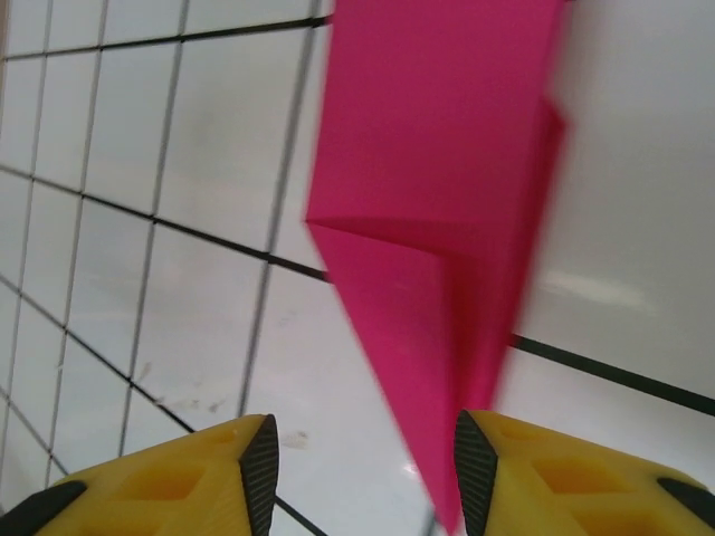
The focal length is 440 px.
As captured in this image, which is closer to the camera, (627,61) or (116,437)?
(627,61)

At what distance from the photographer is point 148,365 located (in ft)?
0.836

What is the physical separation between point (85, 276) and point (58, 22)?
20.4cm

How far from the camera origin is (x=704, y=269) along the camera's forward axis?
105 millimetres

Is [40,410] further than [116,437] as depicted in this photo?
Yes

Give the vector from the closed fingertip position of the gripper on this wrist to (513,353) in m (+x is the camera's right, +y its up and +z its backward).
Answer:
(0.045, 0.010, -0.039)

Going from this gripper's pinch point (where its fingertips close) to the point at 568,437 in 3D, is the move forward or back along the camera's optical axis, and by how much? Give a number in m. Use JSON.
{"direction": "back", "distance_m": 0.018}

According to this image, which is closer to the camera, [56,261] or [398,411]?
[398,411]

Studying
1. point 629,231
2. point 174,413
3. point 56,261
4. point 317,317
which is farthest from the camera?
point 56,261

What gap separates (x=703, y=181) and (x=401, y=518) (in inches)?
5.38

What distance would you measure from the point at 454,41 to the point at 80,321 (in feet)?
0.990

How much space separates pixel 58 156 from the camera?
1.103ft

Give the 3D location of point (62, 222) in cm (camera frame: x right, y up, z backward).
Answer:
(-22.4, 3.8, -33.2)

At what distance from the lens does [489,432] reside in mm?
77

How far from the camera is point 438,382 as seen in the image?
0.133 meters

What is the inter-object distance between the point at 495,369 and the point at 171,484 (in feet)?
0.303

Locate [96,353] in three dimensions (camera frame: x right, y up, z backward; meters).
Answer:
(-0.175, -0.054, -0.294)

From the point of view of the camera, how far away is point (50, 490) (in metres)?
0.063

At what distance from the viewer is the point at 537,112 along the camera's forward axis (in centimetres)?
12.1

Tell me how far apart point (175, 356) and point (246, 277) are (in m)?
0.072

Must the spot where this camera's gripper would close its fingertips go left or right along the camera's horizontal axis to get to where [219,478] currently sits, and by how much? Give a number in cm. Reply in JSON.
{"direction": "left", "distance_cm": 2.3}

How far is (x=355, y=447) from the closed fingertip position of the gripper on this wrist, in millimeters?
79

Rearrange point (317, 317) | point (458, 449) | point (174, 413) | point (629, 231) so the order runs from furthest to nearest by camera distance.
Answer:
1. point (174, 413)
2. point (317, 317)
3. point (629, 231)
4. point (458, 449)

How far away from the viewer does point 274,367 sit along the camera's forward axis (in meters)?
0.192

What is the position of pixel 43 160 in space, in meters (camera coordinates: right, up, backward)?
(-0.256, 0.092, -0.356)

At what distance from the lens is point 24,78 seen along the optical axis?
38.3cm

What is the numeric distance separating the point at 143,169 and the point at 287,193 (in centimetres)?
12.4
